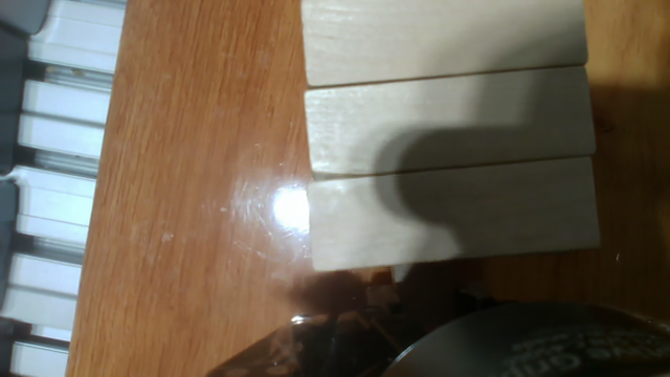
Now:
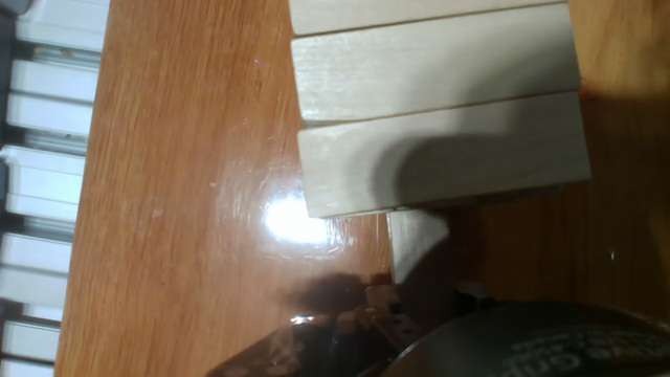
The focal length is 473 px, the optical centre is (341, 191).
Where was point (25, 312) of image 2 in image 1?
[33, 332]
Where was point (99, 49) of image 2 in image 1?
[112, 71]
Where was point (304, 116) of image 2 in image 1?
[313, 168]
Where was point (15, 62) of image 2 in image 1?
[27, 82]
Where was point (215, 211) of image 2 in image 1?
[224, 236]
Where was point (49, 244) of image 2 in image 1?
[58, 265]
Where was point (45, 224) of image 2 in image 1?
[53, 244]
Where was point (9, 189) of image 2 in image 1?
[20, 209]
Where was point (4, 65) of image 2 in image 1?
[17, 85]
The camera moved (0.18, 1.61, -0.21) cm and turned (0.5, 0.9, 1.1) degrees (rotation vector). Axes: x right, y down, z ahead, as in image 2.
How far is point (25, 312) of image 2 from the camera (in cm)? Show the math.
Match in image 1: (33, 332)
Lens distortion: small
Corrected for the turn = (33, 332) rotated by (-0.5, -0.9, -1.1) degrees = (24, 344)
Parallax in y = 344 − 312 = 32 px
Pixels from centre = 344 − 191 = 153 px
Depth = (focal length × move down − pixels from centre × move ahead) ÷ parallax = (473 × 1.61 − 153 × (-0.21)) ÷ 32 = (761.53 − (-32.13)) ÷ 32 = 793.66 ÷ 32 = 24.8 cm
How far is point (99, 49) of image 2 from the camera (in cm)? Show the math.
Match in image 1: (112, 71)
Lens distortion: small
Corrected for the turn = (112, 71) rotated by (-0.5, -0.9, -1.1) degrees = (101, 79)
Parallax in y = 79 − 49 = 30 px
Pixels from centre = 79 − 191 = -112 px
Depth = (focal length × move down − pixels from centre × move ahead) ÷ parallax = (473 × 1.61 − (-112) × (-0.21)) ÷ 30 = (761.53 − 23.52) ÷ 30 = 738.01 ÷ 30 = 24.6 cm
